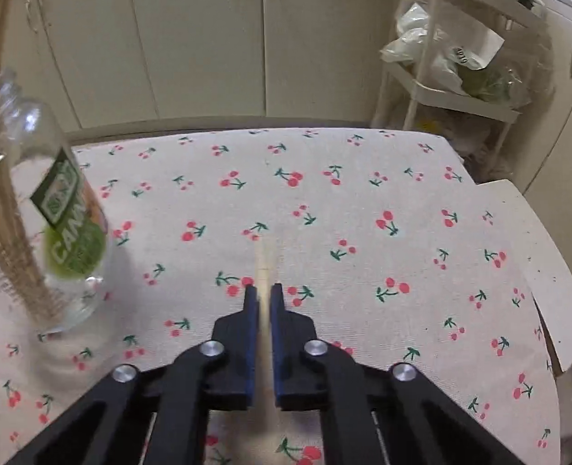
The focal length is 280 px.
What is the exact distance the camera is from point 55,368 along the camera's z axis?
9.7 cm

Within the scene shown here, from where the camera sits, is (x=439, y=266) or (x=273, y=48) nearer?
(x=439, y=266)

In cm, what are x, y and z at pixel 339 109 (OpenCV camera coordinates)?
(17.2, -38.4, 82.0)

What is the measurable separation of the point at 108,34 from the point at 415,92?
87.2cm

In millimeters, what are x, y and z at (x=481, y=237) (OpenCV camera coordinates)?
(129, 4, 153)

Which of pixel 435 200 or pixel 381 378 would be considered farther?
pixel 435 200

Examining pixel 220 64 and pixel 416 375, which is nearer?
pixel 416 375

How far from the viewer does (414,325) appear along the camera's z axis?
0.404ft

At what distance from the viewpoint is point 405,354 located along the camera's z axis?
0.115 meters

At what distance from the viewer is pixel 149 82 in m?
0.736

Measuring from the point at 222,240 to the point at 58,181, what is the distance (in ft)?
0.301

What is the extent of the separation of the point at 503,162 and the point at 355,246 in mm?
811

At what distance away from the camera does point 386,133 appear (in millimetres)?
209

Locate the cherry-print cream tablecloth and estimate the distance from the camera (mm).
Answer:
(354, 202), 168 mm

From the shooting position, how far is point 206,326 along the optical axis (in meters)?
0.122

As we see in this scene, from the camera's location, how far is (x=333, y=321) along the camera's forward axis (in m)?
0.126

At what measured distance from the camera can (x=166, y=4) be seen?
0.529 m

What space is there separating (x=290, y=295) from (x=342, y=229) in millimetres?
49
